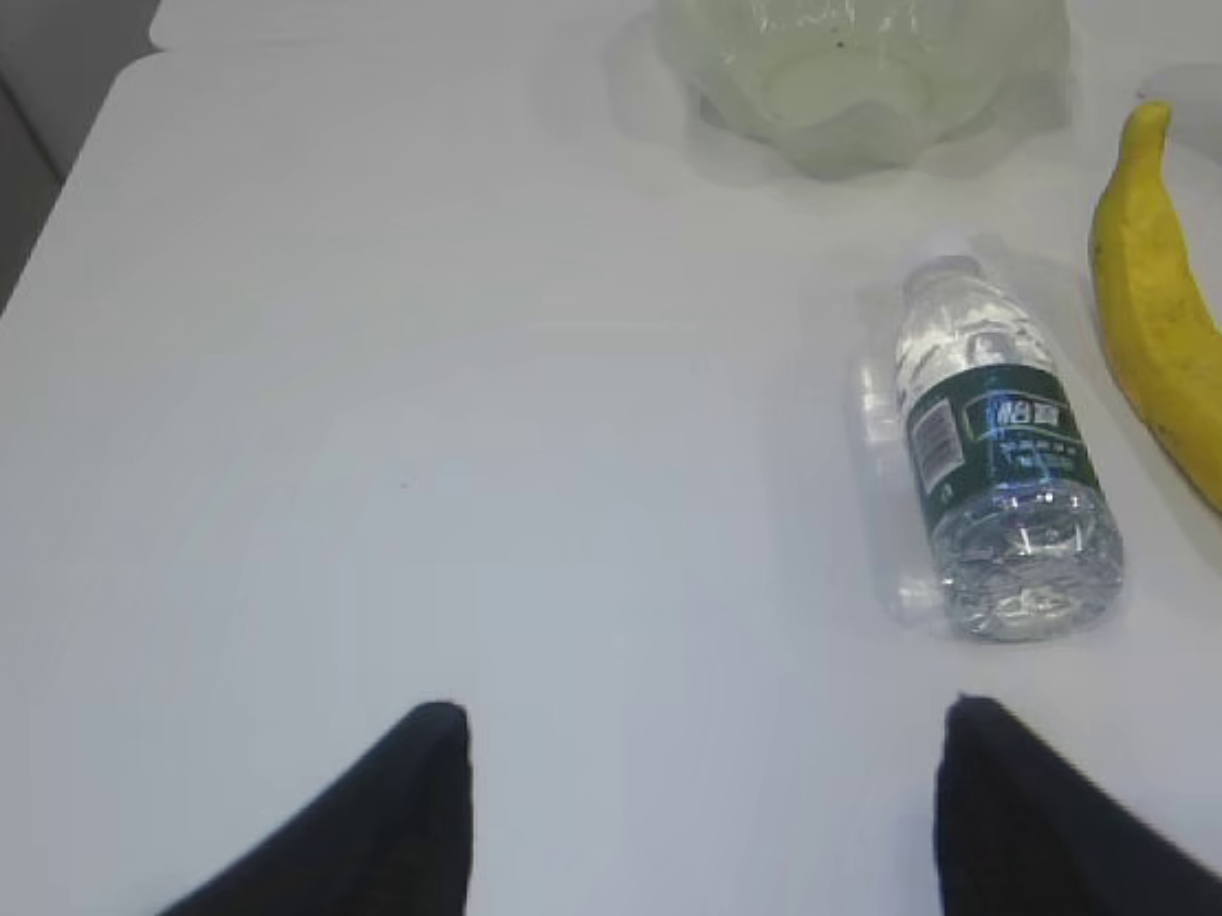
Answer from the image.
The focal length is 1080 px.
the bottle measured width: 5.5 cm
